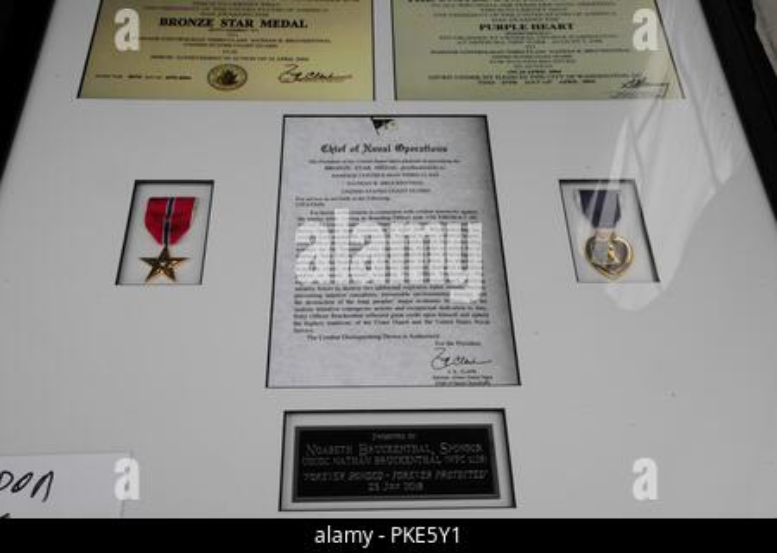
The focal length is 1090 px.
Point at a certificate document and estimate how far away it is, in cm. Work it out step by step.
Pixel: (389, 254)
Opposite edges: (379, 120), (399, 382)
Span in pixels = sqrt((399 - 379)^2 + (382 - 120)^2) = 263 px
True span ≈ 23.3 cm
Distance from the camera = focal length * true span / span in pixels = 1090 * 23.3 / 263 = 96.6 cm
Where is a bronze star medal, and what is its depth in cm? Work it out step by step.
Pixel: (168, 232)
Opposite edges: (159, 277), (173, 197)
Span in pixels = sqrt((173 - 159)^2 + (277 - 197)^2) = 81 px
True span ≈ 7.2 cm
Distance from the camera = focal length * true span / span in pixels = 1090 * 7.2 / 81 = 96.9 cm
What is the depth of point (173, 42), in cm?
108.7
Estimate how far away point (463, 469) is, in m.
0.866
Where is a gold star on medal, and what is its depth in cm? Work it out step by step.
Pixel: (163, 265)
Opposite edges: (145, 277), (187, 260)
Span in pixels = sqrt((187 - 145)^2 + (277 - 260)^2) = 45 px
True span ≈ 3.9 cm
Distance from the camera = focal length * true span / span in pixels = 1090 * 3.9 / 45 = 94.5 cm
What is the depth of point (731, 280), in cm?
96.2
